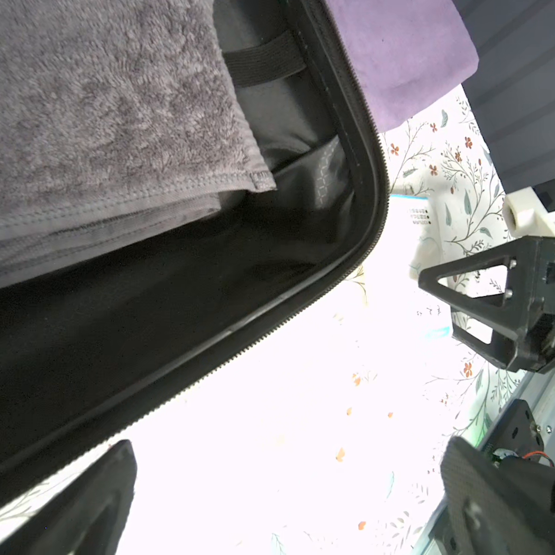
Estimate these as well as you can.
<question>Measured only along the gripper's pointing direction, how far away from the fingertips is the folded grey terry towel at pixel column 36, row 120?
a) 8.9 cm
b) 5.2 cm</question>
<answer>a</answer>
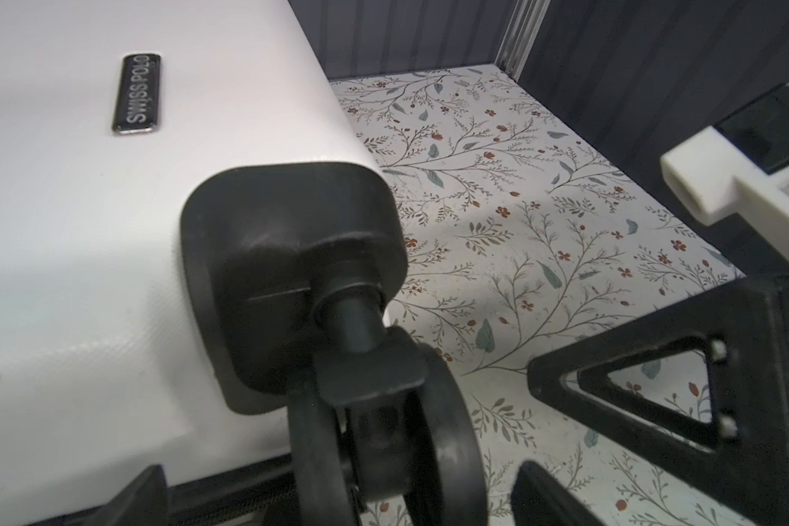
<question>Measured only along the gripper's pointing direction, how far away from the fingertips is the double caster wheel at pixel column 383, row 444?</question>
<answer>1.1 cm</answer>
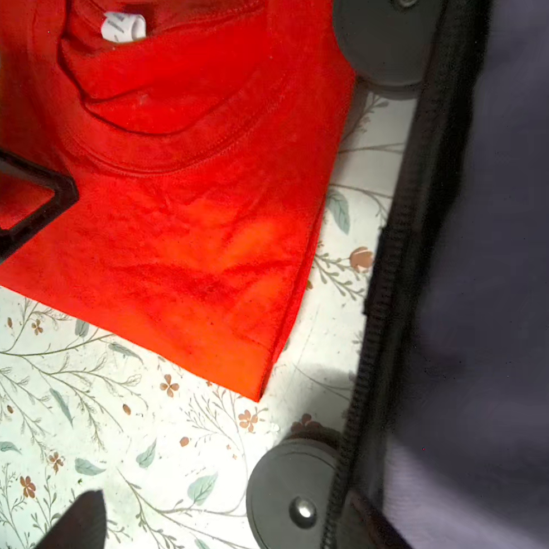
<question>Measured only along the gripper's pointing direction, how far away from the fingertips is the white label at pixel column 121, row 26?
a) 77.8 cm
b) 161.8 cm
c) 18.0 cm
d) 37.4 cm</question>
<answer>c</answer>
